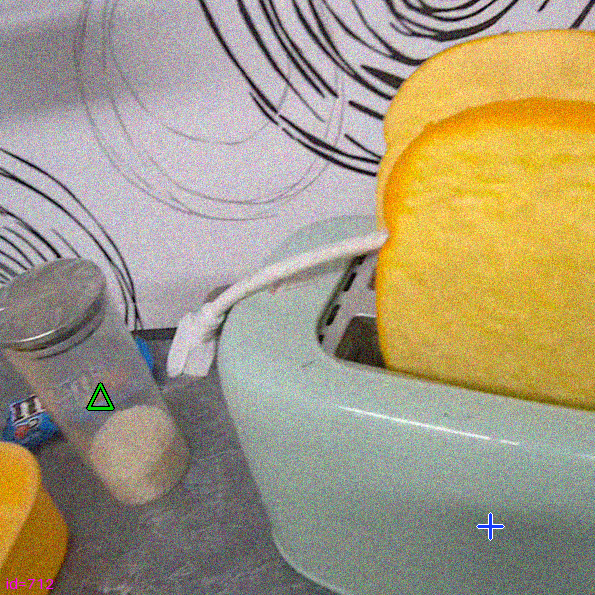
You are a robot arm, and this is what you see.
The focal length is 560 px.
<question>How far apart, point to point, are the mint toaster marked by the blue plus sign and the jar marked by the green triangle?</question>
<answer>about 23.0 cm</answer>
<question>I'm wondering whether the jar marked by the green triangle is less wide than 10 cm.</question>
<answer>yes</answer>
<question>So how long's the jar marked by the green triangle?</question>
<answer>about 16.1 cm</answer>
